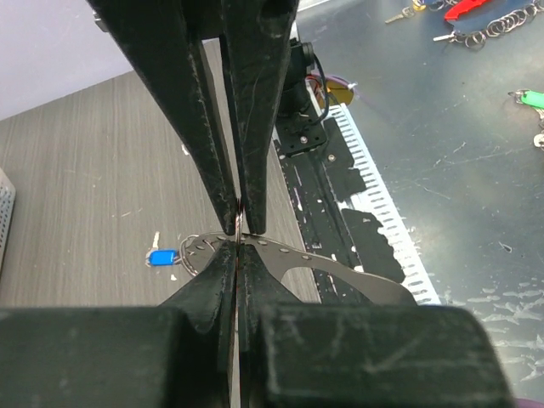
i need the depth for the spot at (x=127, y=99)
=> It's roughly 29.3 in from the lens.
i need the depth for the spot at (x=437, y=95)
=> It's roughly 22.7 in from the lens.
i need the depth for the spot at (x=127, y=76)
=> It's roughly 31.0 in from the lens.
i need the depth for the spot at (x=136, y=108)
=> It's roughly 28.5 in from the lens.
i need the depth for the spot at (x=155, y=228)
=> It's roughly 22.2 in from the lens.
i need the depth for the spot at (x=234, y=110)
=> It's roughly 4.0 in from the lens.
